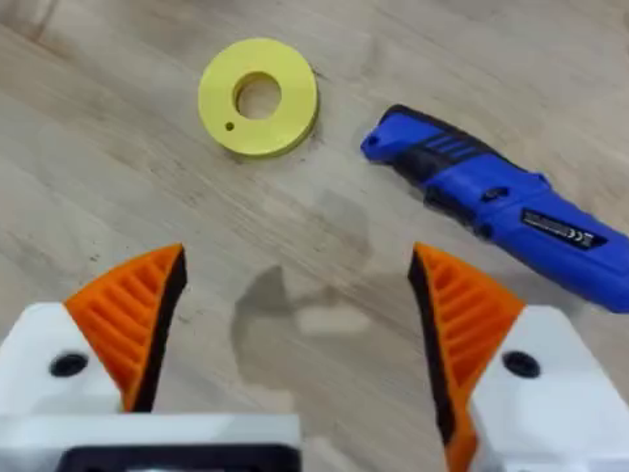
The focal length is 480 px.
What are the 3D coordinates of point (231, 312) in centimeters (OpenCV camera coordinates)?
(-6.2, 5.7, 35.4)

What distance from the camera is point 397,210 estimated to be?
0.35m

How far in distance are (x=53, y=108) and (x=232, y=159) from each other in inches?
6.11

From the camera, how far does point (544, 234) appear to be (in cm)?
29.7

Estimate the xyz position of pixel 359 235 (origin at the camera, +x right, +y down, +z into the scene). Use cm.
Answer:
(3.3, -0.1, 35.5)

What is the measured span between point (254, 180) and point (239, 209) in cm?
2.5

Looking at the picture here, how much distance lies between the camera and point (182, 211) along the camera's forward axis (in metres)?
0.36

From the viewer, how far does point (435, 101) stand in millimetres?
360

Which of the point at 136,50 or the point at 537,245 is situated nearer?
the point at 537,245

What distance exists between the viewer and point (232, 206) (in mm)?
360

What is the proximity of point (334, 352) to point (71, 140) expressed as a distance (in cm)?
26.3

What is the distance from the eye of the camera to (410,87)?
0.36 metres

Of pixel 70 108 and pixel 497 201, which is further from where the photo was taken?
pixel 70 108

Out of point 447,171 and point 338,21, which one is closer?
point 447,171

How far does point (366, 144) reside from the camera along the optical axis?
0.33 meters

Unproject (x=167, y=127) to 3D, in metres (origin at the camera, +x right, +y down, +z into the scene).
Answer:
(-0.116, -0.085, 0.367)

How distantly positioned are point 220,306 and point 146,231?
0.08m

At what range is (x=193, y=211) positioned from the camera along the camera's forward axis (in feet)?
1.19

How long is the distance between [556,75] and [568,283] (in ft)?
0.52

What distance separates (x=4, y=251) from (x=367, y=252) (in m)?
0.28

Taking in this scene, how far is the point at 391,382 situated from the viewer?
0.35 meters
